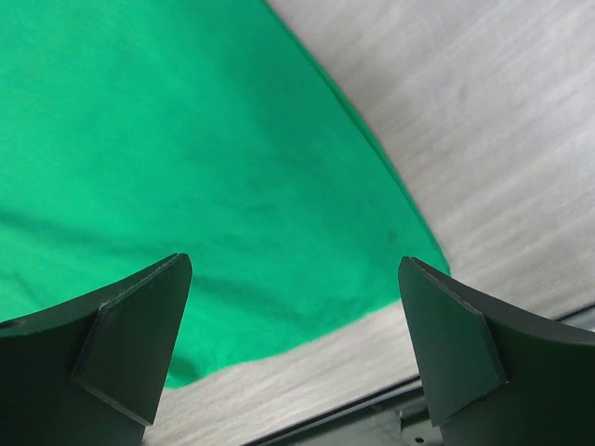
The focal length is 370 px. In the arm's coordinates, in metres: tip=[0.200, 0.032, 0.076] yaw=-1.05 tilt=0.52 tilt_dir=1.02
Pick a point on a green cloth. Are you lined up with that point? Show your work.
Green cloth: pixel (168, 127)
Going straight down, the gripper lands at: (324, 209)
Gap right in the image ≈ -0.092 m
Gap up in the image ≈ 0.041 m
Image right, in the arm's axes = (cos(yaw), sin(yaw)) = (cos(-1.05), sin(-1.05)) = (0.498, -0.867)
Image up, in the arm's axes = (-sin(yaw), cos(yaw)) = (0.867, 0.498)
Move = gap right × image right + gap up × image up = -0.092 × (0.498, -0.867) + 0.041 × (0.867, 0.498) = (-0.010, 0.100) m
Goal = tip + move = (0.200, 0.032) + (-0.010, 0.100) = (0.190, 0.132) m
Distance to move = √((-0.010)² + 0.100²) = 0.100 m
Lined up (within 0.02 m)? 0.100 ≥ 0.02, so no
